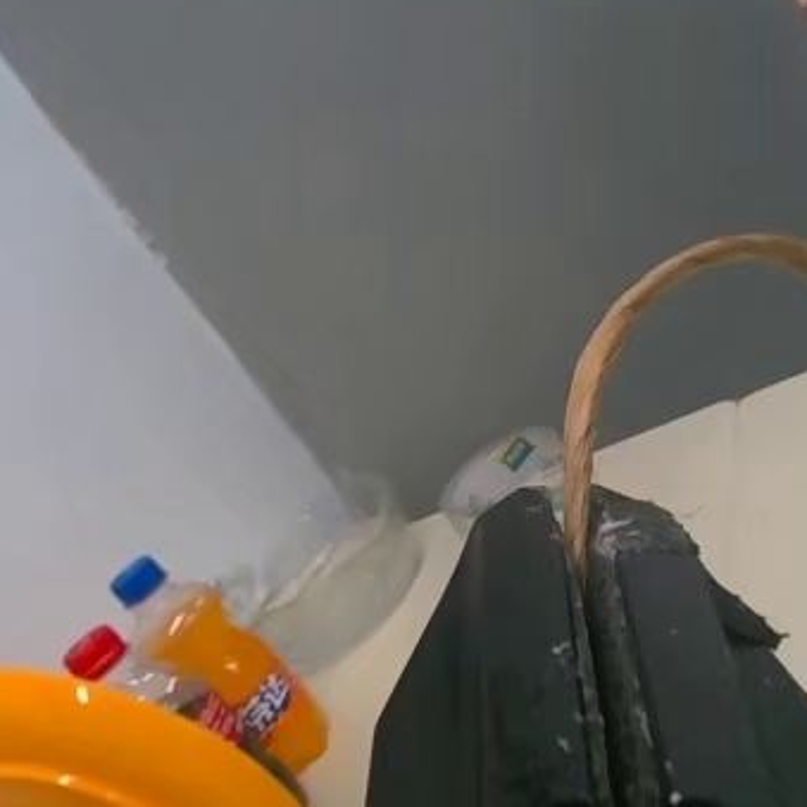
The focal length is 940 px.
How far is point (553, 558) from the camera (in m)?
0.08
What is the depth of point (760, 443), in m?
0.57
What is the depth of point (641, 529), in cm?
8.3
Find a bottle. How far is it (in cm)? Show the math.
Pixel: (184, 629)
Endpoints: (120, 576), (328, 739)
Span in pixels = √((328 - 120)² + (739 - 576)²) = 264 px
Real span ≈ 15.9 cm
Distance from the camera = focal length × real span / span in pixels = 940 × 15.9 / 264 = 56.6 cm
